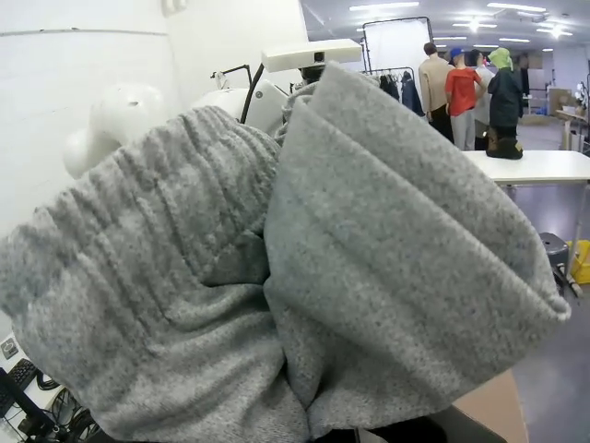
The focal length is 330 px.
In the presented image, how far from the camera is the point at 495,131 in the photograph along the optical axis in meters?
3.391

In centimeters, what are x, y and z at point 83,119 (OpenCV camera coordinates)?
(-210.7, -108.2, 271.3)

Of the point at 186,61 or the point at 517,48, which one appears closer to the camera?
the point at 186,61

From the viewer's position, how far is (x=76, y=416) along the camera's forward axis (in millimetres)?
699

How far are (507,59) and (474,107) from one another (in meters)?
0.767

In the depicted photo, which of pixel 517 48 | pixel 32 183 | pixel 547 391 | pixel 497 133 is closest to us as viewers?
pixel 547 391

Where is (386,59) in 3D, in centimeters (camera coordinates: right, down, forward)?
(124.9, -231.1, 403.6)

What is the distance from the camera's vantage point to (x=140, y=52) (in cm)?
345.0

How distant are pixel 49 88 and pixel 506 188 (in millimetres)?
5139

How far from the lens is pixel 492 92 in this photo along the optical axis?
10.404 feet

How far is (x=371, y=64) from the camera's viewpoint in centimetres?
415.0

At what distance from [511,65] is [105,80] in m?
4.551

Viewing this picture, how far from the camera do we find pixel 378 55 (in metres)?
4.062

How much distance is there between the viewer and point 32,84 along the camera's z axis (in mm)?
2070

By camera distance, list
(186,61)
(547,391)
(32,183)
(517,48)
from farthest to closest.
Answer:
(517,48), (186,61), (32,183), (547,391)

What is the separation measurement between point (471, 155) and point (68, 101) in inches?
135.81

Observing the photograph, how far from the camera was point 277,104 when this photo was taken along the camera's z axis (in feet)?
0.894

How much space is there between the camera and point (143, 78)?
3.550 meters

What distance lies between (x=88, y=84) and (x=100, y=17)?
890 millimetres

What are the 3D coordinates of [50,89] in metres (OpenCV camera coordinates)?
(-2.252, -1.279, 2.266)

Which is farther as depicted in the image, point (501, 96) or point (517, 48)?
point (517, 48)

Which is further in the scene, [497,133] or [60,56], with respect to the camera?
[497,133]

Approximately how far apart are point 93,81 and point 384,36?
3.689 metres
